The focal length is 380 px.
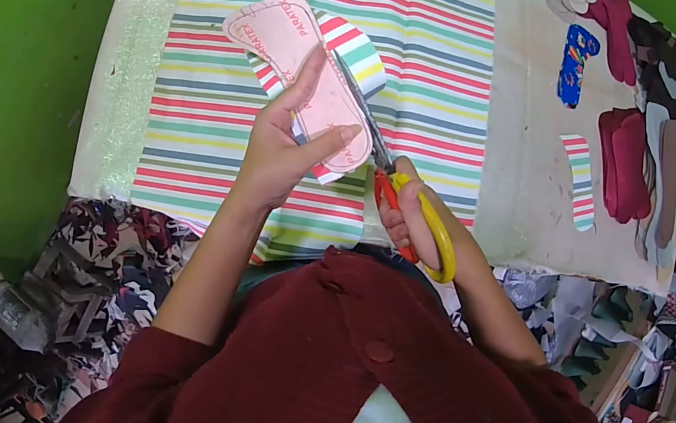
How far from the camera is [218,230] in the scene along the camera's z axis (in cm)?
30.7

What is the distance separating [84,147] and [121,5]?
234 mm

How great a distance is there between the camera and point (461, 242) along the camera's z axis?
0.320 metres

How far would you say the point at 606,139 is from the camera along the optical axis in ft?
1.831

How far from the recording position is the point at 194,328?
314 mm

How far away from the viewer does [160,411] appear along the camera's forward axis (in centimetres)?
19.6

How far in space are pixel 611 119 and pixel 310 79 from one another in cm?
60.0

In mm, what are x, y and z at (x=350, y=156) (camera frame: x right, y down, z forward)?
(11, -45, 313)

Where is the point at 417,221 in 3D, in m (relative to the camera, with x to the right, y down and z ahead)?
(0.059, 0.008, 0.282)

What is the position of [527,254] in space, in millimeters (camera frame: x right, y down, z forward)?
(304, 71, 552)

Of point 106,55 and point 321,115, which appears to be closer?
point 321,115

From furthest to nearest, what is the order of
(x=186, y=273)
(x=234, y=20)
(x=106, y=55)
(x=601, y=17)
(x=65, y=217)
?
1. (x=65, y=217)
2. (x=601, y=17)
3. (x=106, y=55)
4. (x=186, y=273)
5. (x=234, y=20)

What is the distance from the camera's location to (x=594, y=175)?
0.569 meters

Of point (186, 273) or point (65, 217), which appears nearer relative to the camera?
point (186, 273)

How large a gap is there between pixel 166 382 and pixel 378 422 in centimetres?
15.9

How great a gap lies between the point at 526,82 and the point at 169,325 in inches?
24.01

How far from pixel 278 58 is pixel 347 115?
75 millimetres

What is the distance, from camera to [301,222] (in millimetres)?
509

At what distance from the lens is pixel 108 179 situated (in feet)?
1.577

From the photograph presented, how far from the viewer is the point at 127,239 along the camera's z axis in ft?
3.637

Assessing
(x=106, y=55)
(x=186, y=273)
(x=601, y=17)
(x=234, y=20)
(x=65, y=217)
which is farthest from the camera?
(x=65, y=217)

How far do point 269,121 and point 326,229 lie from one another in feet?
0.806

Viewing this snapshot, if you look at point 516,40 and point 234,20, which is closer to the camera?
point 234,20
